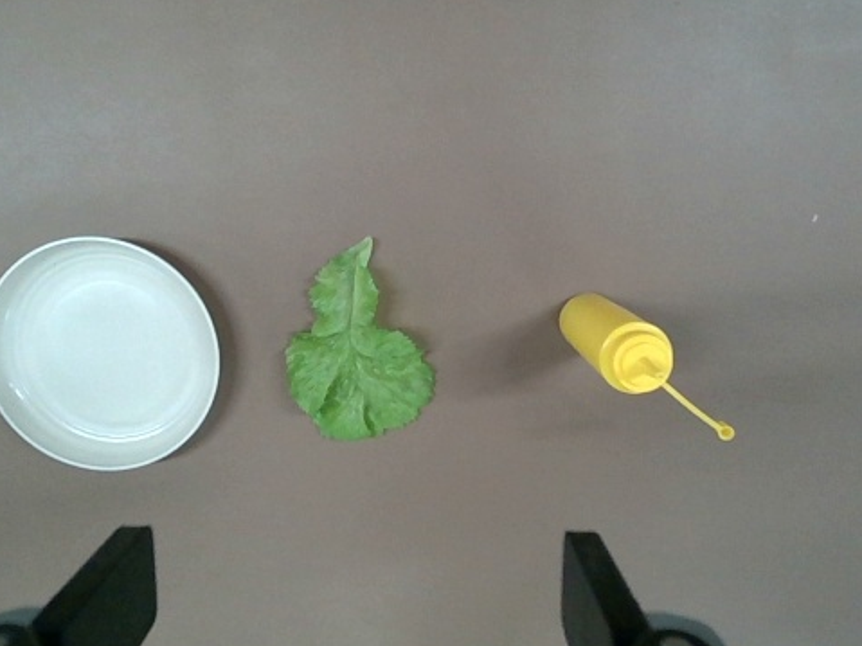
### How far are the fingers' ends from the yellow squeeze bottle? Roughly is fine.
31 cm.

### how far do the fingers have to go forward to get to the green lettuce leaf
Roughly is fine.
41 cm.

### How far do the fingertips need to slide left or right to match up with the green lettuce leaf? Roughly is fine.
Left: 3 cm.

